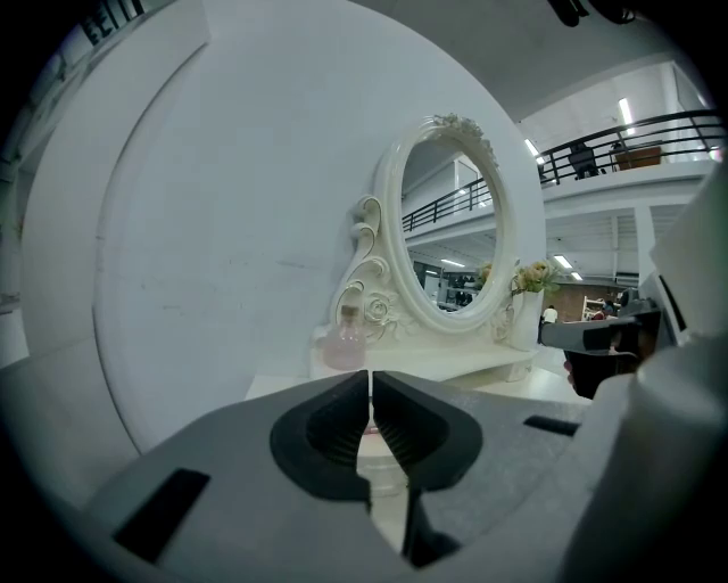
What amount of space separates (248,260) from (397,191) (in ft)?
1.14

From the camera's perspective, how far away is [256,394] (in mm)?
267

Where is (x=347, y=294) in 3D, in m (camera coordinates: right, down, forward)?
(-0.035, 0.010, 0.335)

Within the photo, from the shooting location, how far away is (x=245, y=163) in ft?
0.92

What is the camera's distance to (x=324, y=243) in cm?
35.5

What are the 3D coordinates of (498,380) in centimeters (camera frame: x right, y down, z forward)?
(41.1, 28.3, 41.4)

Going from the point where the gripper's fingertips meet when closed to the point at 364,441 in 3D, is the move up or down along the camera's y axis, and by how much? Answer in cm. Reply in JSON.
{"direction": "down", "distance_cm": 17.8}

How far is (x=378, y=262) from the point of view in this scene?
345mm

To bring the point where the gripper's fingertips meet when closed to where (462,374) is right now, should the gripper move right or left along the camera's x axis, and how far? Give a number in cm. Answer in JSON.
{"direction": "right", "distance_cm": 19.6}

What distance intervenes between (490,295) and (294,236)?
595mm

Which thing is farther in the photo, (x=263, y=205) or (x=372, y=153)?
(x=372, y=153)

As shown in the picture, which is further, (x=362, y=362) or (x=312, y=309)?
(x=312, y=309)

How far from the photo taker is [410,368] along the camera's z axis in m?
0.31

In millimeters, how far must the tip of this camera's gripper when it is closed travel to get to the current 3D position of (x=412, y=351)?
322

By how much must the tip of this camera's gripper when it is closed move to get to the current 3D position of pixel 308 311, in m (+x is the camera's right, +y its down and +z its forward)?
(-0.129, -0.006, 0.245)

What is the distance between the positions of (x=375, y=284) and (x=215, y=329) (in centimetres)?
36.2

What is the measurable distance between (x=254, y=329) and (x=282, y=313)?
0.236ft

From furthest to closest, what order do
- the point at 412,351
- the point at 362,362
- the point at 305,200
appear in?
the point at 412,351 → the point at 305,200 → the point at 362,362

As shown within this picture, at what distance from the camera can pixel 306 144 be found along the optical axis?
31.5 cm

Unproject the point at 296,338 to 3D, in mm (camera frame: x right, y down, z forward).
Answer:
(-150, 108, 350)

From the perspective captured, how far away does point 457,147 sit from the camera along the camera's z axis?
435 mm

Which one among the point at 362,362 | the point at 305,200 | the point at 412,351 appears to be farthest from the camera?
the point at 412,351

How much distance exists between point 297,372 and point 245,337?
14.0cm

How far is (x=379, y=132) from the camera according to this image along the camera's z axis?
14.11 inches

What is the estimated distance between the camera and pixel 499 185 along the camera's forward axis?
46.8 cm

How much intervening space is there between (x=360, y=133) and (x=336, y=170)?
0.13 metres
